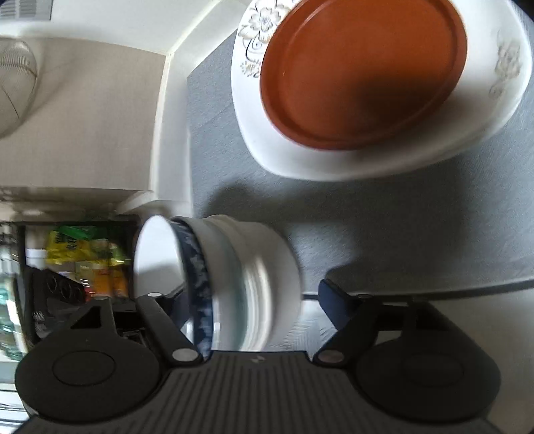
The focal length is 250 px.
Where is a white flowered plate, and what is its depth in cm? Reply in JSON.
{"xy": [253, 66], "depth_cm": 18.7}
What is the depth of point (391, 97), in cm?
11.6
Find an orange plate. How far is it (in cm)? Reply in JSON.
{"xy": [360, 69], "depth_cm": 12.9}
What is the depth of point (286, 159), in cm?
15.9
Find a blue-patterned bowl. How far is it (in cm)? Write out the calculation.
Pixel: (197, 267)
Endpoints: (186, 289), (211, 285)
Span in the image = √((211 − 186)² + (289 − 285)²) = 25 px
Real span ≈ 1.2 cm
Depth = focal length × real span / span in the image = 250 × 1.2 / 25 = 12.0 cm
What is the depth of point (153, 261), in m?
0.183
